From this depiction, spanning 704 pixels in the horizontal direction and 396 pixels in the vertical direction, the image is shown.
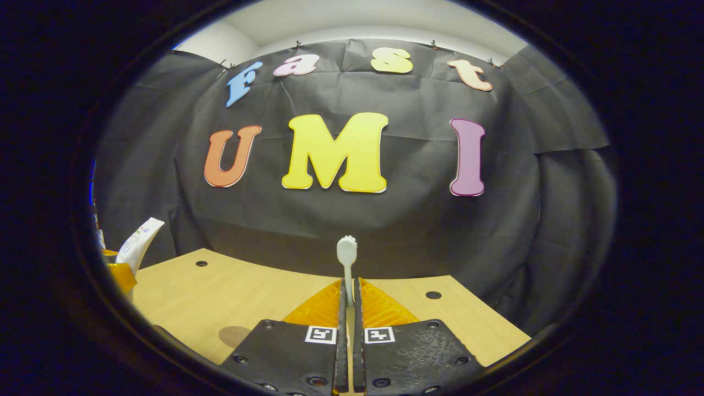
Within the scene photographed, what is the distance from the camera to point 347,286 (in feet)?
0.40

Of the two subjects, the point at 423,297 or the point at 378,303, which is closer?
the point at 378,303

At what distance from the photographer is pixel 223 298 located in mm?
301

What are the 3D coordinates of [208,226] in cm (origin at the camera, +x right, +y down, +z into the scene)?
(-61.2, 11.5, 54.3)

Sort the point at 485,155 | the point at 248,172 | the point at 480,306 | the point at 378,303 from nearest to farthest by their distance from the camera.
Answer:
the point at 378,303
the point at 480,306
the point at 485,155
the point at 248,172

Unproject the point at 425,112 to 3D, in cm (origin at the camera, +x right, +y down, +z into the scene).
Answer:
(25.8, -37.1, 52.1)

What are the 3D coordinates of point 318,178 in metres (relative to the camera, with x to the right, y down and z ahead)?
(-0.119, -0.091, 0.567)

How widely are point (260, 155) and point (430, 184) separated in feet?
1.98

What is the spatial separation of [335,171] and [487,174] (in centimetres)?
53.3

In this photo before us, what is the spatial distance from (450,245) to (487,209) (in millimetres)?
203

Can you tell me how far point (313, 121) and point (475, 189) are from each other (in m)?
0.63

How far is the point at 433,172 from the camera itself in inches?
20.09

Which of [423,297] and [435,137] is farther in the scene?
[435,137]

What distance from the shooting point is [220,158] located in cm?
56.5

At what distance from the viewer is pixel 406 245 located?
0.55m

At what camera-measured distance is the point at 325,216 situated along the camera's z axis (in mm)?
555

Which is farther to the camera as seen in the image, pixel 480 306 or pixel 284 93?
pixel 284 93

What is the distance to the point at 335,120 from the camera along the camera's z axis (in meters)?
0.56

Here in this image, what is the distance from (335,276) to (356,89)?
31.83 inches

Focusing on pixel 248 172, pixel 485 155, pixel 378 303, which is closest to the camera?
pixel 378 303

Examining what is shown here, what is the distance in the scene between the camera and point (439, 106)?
1.672 feet

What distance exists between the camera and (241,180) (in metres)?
0.56

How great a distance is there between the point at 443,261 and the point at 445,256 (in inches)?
0.92
